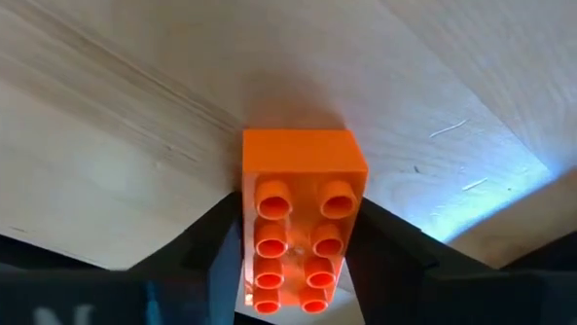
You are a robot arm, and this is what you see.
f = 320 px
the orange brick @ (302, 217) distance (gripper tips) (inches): 0.9
